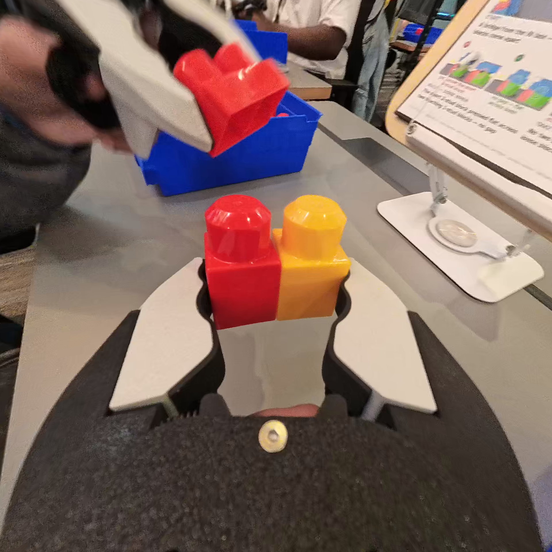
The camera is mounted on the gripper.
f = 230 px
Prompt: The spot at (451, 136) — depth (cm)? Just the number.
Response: 27.2

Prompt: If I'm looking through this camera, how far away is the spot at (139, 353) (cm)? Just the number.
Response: 7.1

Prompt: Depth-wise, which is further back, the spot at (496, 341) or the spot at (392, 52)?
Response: spot at (392, 52)

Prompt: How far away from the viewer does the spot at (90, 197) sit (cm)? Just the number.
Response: 35.1

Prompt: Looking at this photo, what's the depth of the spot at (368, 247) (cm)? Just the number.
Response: 34.8

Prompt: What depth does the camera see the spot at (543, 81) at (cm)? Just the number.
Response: 22.3

